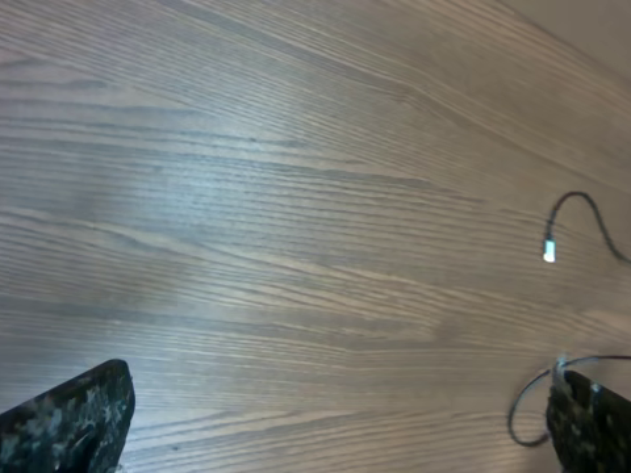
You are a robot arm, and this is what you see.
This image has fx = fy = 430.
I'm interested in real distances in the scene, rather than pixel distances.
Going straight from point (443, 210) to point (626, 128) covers 40.1 cm.
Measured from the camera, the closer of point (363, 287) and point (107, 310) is point (107, 310).
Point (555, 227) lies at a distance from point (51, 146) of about 62.3 cm.
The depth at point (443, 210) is 52.4 cm.
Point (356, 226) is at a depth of 47.9 cm.
